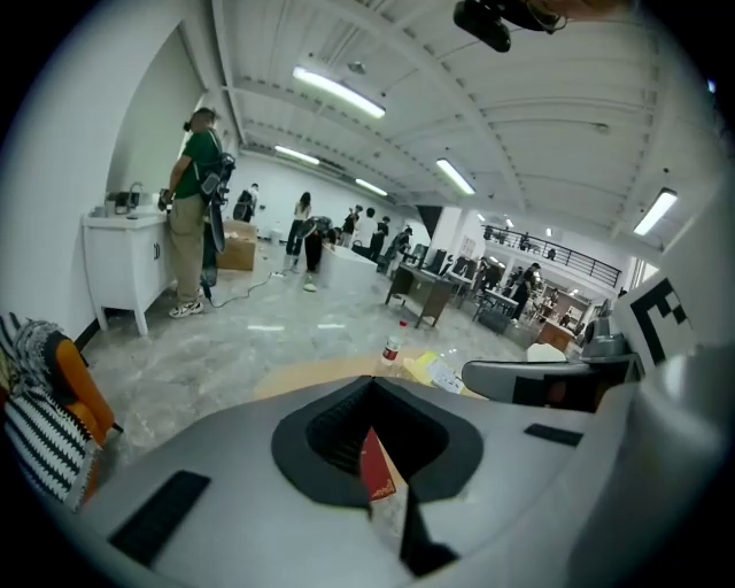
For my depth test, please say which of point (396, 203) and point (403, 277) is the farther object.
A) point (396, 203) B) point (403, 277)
A

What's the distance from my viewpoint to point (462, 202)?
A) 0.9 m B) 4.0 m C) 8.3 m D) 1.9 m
B

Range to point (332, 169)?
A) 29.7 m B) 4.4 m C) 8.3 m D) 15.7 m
B

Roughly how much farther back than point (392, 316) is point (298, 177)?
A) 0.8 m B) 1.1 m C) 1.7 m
C

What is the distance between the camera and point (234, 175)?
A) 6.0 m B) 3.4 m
B

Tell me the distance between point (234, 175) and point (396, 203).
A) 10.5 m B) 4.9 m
B

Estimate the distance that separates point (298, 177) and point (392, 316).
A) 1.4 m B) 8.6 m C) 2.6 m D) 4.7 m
D

